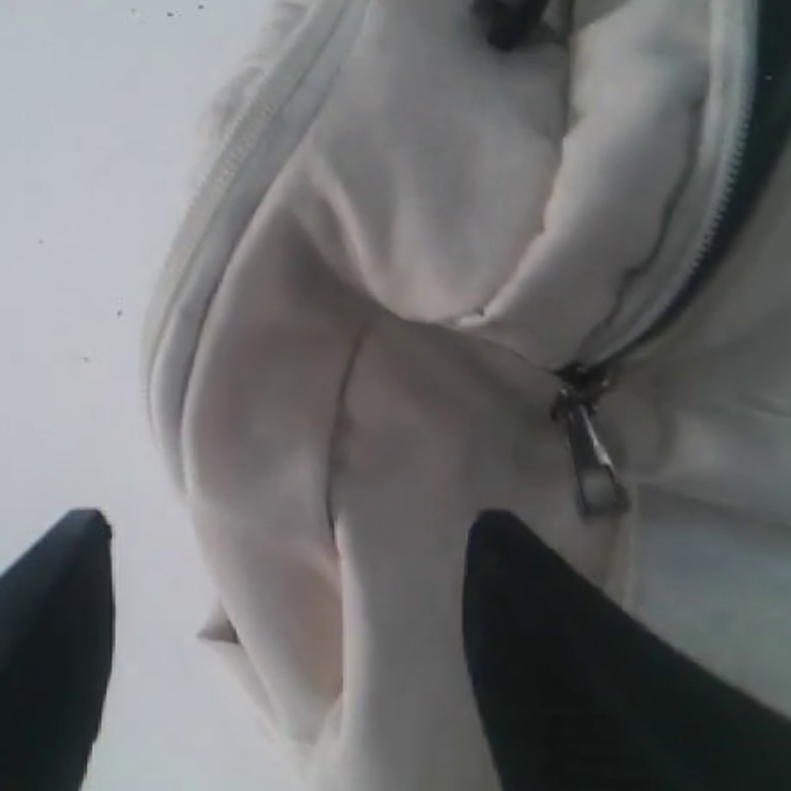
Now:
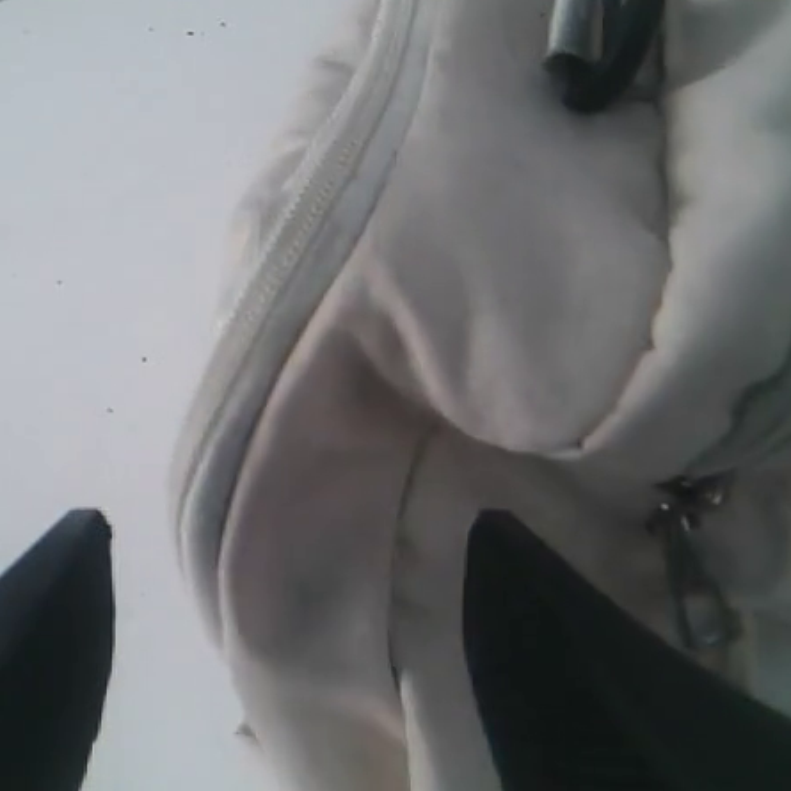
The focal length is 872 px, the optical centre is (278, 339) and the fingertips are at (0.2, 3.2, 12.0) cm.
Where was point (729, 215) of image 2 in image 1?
[611, 122]
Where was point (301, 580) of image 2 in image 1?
[253, 437]
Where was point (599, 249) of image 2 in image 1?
[506, 154]
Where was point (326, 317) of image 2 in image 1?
[275, 197]
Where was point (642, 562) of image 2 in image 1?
[547, 443]
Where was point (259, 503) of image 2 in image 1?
[218, 364]
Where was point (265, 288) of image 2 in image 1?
[224, 172]
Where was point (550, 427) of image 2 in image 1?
[457, 297]
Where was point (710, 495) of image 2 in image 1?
[601, 379]
